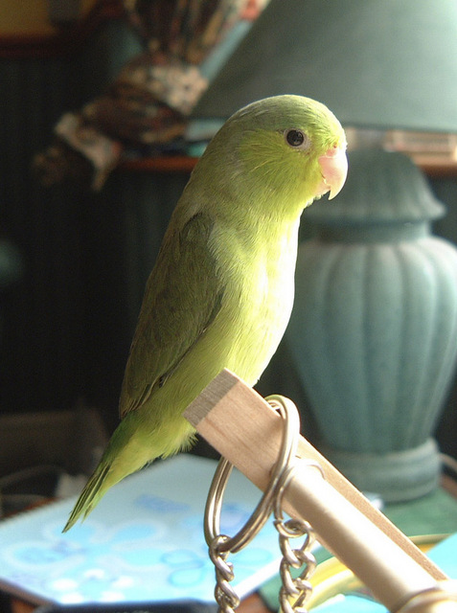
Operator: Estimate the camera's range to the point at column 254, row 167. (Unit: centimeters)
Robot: 28.0 centimeters
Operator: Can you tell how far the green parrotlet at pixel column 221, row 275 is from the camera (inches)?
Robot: 10.7 inches
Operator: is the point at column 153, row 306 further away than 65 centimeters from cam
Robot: no
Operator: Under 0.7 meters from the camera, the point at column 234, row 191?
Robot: yes
